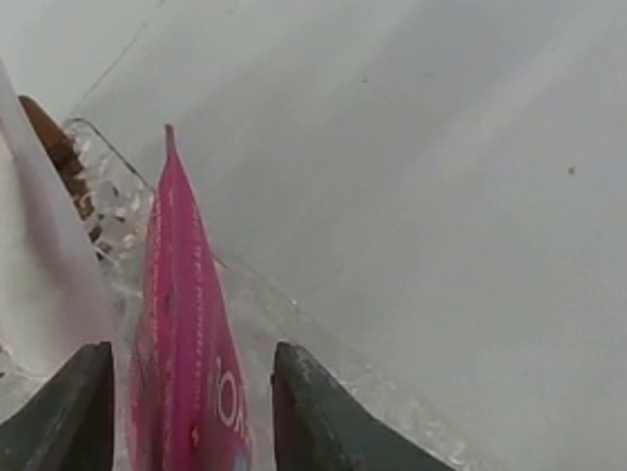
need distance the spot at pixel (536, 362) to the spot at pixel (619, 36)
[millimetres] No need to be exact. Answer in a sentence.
The estimated distance from the spot at pixel (619, 36) to the spot at pixel (536, 362) is 131 millimeters.
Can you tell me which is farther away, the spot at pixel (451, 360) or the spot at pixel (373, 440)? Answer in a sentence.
When the spot at pixel (451, 360) and the spot at pixel (373, 440) are compared by camera distance, the farther is the spot at pixel (451, 360).
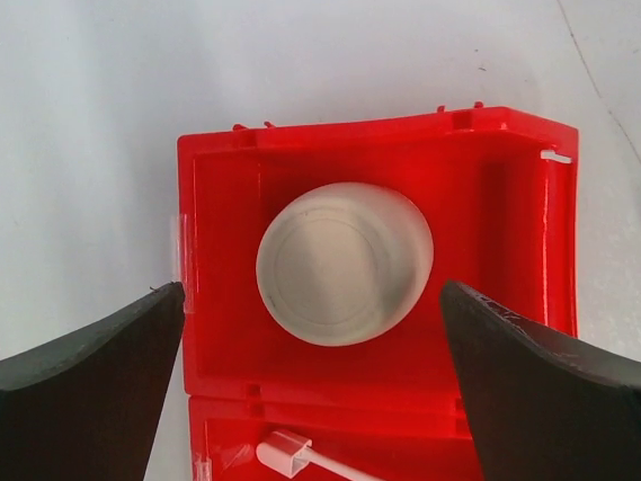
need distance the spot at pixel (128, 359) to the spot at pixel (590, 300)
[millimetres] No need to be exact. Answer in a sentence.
The estimated distance from the spot at pixel (590, 300) to the spot at pixel (128, 359) is 227 millimeters.
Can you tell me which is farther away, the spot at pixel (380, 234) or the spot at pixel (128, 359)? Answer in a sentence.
When the spot at pixel (380, 234) and the spot at pixel (128, 359) are compared by camera distance, the farther is the spot at pixel (380, 234).
